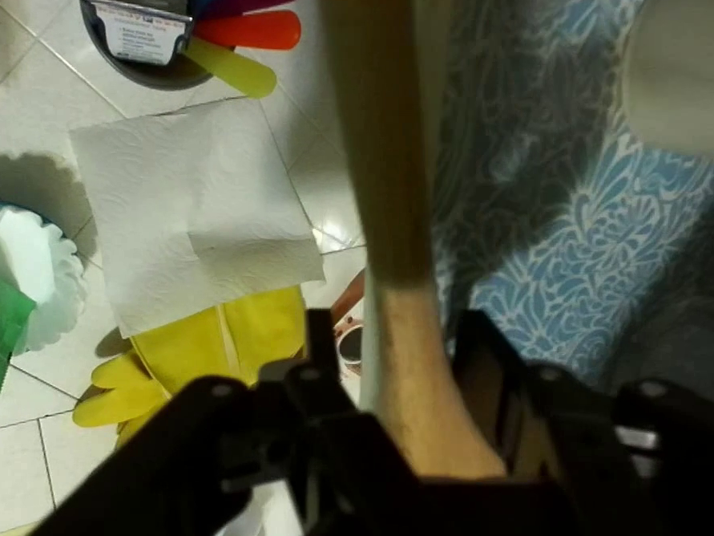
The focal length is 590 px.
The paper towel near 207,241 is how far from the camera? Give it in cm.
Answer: 51.3 cm
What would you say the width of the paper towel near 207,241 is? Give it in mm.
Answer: 177 mm
